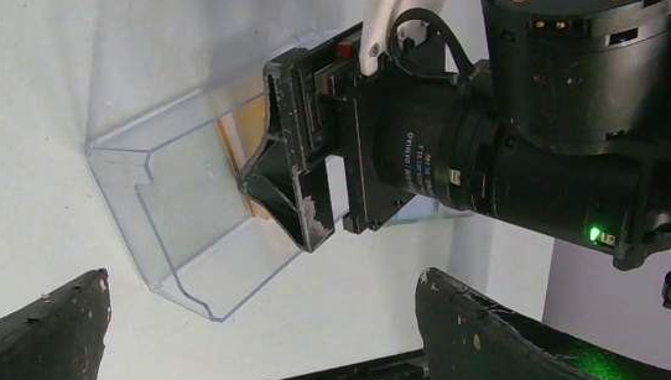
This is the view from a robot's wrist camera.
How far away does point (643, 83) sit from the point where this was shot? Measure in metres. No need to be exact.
About 0.16 metres from the camera.

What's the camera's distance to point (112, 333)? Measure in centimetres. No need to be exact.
The camera is 28 centimetres from point (112, 333).

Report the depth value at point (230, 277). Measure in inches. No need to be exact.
Close to 13 inches.

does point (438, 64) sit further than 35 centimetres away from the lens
no

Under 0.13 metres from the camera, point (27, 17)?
no

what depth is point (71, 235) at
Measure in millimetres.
256 millimetres, roughly.

